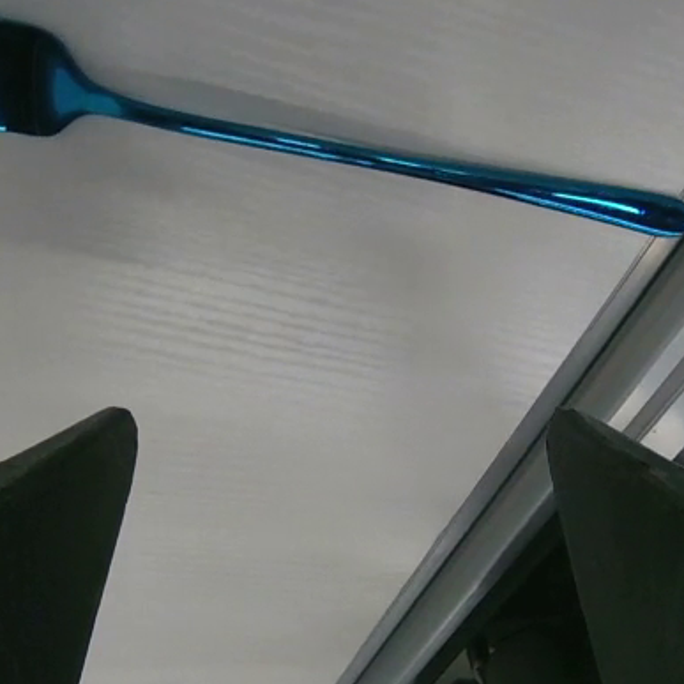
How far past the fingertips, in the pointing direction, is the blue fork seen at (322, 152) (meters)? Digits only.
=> 0.058
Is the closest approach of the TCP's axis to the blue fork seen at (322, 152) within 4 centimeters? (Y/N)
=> Y
